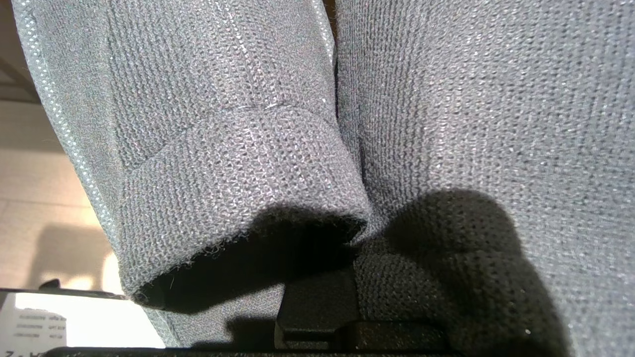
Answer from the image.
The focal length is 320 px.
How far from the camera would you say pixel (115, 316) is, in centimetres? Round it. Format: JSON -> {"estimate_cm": 38}
